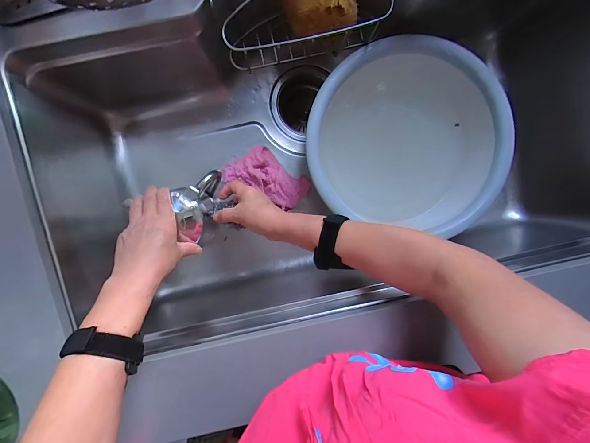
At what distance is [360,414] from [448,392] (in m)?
0.07

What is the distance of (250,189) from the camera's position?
1.414ft

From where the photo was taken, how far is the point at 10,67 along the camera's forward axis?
0.35 metres

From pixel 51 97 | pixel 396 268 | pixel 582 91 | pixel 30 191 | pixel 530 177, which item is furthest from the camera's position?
pixel 530 177

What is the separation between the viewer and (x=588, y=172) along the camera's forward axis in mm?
480

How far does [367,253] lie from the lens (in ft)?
1.09

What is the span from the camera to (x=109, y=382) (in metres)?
0.26

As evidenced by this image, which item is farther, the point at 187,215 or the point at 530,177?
the point at 530,177

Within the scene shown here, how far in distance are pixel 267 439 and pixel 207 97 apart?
0.56m

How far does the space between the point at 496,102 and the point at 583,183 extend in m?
0.20

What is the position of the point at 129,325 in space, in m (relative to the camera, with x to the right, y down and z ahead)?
(-0.162, 0.102, 0.292)

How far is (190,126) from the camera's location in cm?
56.0

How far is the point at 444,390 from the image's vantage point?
0.23 metres

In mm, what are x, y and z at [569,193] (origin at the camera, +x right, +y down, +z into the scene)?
(481, -48, 522)

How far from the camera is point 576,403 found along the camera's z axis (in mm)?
149

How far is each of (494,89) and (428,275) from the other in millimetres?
371

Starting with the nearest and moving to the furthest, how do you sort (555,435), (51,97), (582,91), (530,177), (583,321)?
(555,435) < (583,321) < (51,97) < (582,91) < (530,177)

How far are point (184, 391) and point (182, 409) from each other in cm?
2.6

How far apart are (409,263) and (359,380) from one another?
0.417ft

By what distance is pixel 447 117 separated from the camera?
561mm

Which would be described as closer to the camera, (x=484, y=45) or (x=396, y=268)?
(x=396, y=268)

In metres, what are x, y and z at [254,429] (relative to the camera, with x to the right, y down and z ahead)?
(-0.035, 0.178, 0.255)
